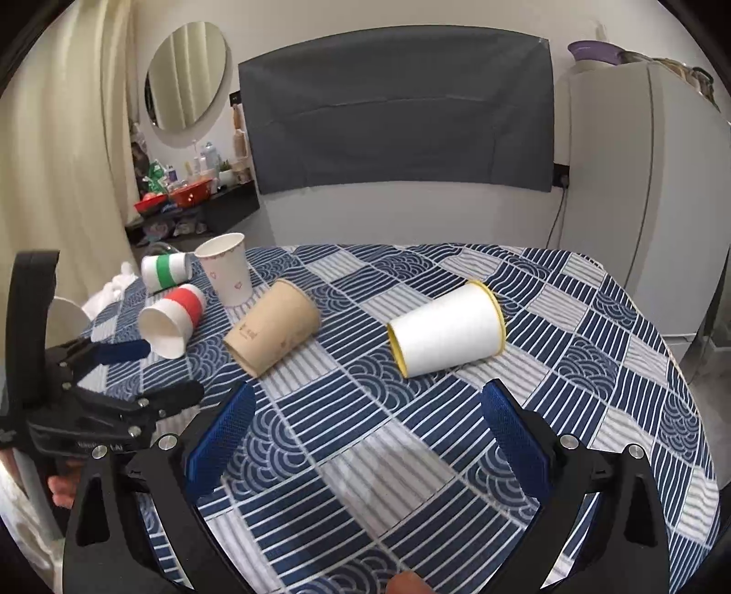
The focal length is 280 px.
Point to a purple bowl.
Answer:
(590, 48)

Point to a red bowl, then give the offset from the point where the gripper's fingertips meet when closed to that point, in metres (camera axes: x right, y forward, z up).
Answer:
[191, 191], offset (-0.597, 0.650, 0.423)

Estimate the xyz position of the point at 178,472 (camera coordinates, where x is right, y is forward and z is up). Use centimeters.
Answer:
(-5.1, 5.4, -4.6)

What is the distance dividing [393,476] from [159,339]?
315 mm

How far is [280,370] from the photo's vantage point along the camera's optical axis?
0.267 meters

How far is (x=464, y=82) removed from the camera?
65.8cm

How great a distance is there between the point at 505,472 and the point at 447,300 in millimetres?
151

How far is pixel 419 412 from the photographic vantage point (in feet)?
0.704

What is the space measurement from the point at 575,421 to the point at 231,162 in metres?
1.299

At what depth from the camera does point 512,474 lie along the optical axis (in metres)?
0.155

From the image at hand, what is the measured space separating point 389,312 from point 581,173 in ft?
2.896

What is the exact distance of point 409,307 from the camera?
0.334m

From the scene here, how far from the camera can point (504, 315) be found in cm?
30.3

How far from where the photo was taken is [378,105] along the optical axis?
770mm

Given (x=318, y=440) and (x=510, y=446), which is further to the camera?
(x=318, y=440)

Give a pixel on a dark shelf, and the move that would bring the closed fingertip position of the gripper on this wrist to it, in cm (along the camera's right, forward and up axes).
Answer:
[228, 205], offset (-52.1, 80.7, 41.2)

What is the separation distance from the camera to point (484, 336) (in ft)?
0.710

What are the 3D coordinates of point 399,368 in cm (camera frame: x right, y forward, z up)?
(3.3, 25.7, -6.1)

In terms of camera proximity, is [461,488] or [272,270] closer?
[461,488]
